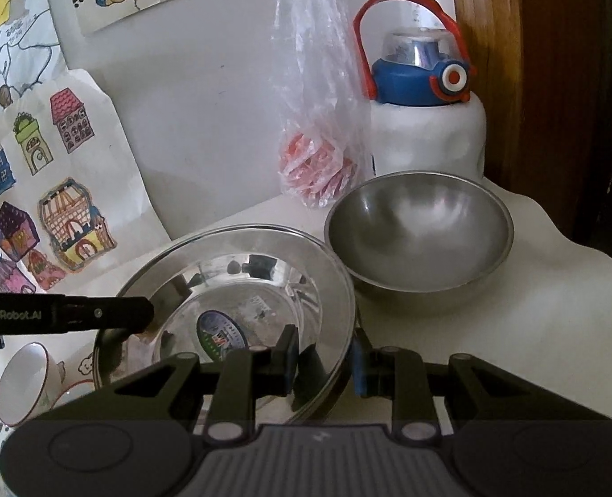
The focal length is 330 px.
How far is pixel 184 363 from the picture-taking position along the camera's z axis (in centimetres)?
8.1

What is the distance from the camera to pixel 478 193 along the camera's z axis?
0.692 feet

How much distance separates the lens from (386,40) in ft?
0.746

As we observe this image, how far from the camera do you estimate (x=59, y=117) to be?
23.4cm

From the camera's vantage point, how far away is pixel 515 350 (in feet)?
0.544

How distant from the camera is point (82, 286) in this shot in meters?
0.329

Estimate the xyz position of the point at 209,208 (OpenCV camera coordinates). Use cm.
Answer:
(-10.5, -4.4, 34.9)

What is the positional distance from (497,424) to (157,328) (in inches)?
7.09

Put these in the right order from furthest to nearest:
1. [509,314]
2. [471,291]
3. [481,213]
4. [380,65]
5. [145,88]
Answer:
[145,88] → [380,65] → [481,213] → [509,314] → [471,291]

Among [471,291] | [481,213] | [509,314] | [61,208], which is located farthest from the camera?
[61,208]

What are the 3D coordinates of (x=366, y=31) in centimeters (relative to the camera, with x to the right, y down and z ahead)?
(5.6, -21.3, 26.8)

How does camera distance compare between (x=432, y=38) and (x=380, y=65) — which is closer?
(x=432, y=38)

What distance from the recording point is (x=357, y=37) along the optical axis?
0.203m

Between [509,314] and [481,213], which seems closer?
[509,314]

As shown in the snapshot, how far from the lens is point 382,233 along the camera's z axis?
0.237 meters

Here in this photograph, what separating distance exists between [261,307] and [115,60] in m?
0.261

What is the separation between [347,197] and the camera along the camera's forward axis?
24.2 centimetres

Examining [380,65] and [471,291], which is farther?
[380,65]

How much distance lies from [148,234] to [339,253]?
0.230 m

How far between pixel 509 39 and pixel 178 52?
300 millimetres

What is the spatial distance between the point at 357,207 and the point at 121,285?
0.255 meters

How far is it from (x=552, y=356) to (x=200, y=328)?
0.696 feet

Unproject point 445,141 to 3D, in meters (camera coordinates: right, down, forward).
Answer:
(0.107, -0.083, 0.230)
